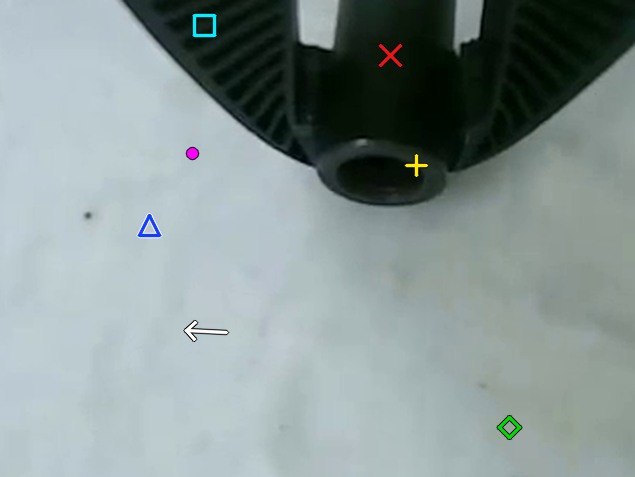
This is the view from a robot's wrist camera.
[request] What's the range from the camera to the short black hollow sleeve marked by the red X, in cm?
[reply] Somewhere near 11.7 cm.
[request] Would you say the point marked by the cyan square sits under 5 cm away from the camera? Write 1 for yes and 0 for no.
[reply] 0
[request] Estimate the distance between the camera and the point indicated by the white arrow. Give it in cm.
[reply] That's 12.9 cm.
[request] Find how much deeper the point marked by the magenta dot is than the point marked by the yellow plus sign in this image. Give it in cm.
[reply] by 2.2 cm
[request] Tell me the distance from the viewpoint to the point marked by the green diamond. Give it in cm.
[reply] Maybe 11.8 cm.
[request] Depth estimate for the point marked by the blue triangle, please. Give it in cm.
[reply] Approximately 13.5 cm.
